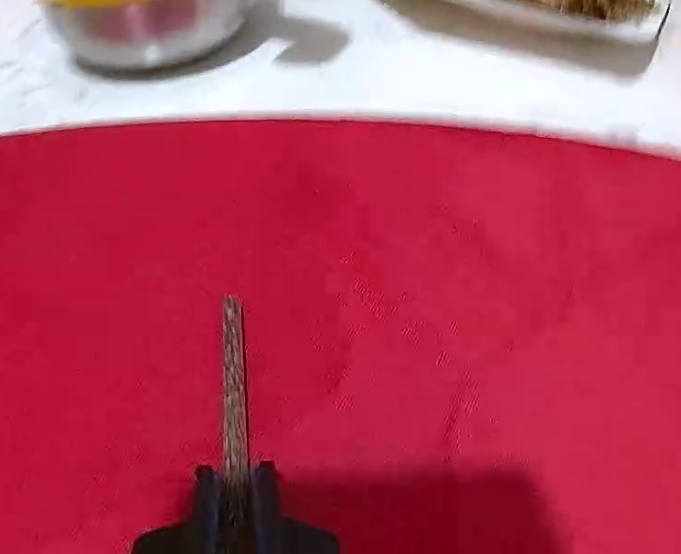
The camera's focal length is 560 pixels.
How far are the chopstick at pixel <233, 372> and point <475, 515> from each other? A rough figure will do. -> roughly 0.07 metres
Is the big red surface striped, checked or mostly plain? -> Mostly plain, with faint marks
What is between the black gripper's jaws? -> A thin brown stick, like a chopstick
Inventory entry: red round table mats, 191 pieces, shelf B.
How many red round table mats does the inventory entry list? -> The entry lists 191 pieces.
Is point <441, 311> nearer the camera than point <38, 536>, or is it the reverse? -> It's point <38, 536>.
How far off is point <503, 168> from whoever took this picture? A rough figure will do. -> Its depth is about 0.20 metres.
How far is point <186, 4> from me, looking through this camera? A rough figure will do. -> 0.20 metres.
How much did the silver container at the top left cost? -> Can't tell from the photo
